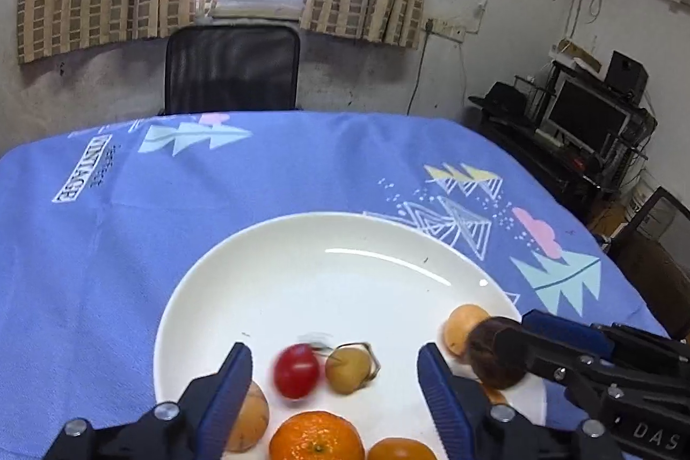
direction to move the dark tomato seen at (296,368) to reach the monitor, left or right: right
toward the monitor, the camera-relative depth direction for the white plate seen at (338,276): farther
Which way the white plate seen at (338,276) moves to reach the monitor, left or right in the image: right.
